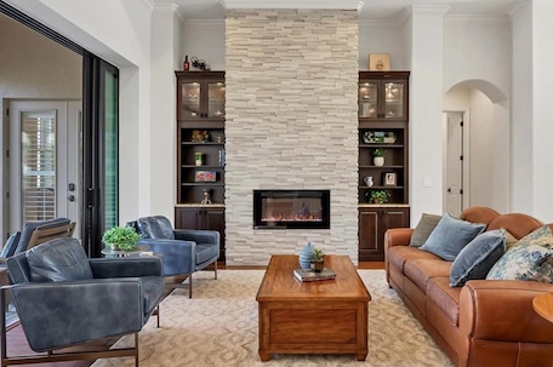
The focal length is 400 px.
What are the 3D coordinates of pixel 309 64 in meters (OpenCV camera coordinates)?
(0.47, -1.66, 5.53)

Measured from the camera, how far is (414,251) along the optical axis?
3.95 m

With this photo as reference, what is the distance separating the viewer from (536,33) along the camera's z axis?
501 centimetres

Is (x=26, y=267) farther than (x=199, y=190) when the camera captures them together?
No

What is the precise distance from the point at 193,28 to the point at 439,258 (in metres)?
4.79

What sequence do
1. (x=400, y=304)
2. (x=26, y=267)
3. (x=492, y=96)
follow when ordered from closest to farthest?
(x=26, y=267), (x=400, y=304), (x=492, y=96)

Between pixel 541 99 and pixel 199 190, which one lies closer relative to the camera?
pixel 541 99

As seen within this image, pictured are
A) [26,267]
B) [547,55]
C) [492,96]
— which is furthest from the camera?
[492,96]

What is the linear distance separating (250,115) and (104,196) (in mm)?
2116

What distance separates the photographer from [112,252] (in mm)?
3753

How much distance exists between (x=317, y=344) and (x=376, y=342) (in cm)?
57

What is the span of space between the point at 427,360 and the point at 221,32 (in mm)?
5188

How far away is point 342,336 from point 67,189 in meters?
4.84

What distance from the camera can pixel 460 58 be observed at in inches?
224

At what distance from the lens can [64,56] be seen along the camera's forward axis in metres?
5.88

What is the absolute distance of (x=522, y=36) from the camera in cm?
525

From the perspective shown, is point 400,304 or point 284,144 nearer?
point 400,304

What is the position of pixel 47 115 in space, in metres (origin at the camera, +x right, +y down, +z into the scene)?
(-3.29, -0.99, 6.01)

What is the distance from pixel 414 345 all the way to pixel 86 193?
3.81 meters

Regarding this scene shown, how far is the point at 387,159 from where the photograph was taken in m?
6.04

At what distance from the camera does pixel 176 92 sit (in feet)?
19.2

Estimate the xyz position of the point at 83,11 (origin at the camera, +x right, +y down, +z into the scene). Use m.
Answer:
(-1.78, -1.59, 3.78)

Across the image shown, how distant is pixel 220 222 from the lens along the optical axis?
583 cm
